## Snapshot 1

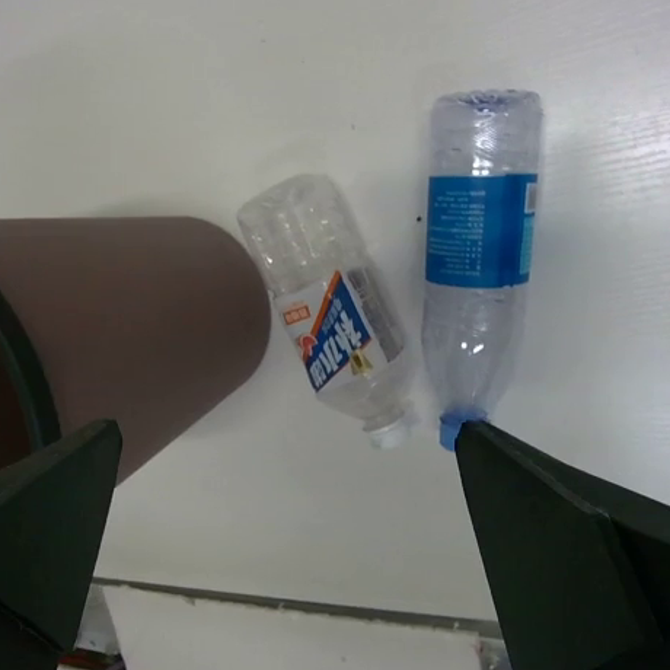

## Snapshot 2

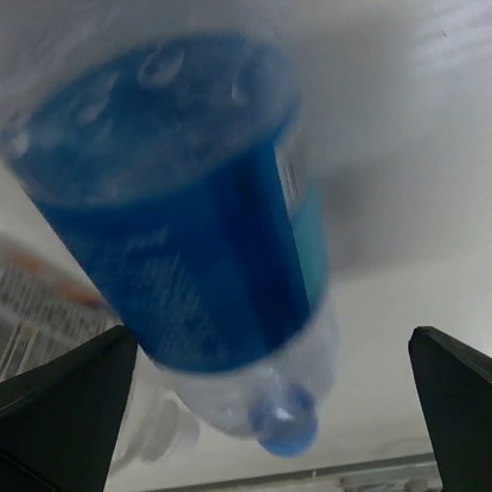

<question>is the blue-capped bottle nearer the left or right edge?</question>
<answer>Left.</answer>
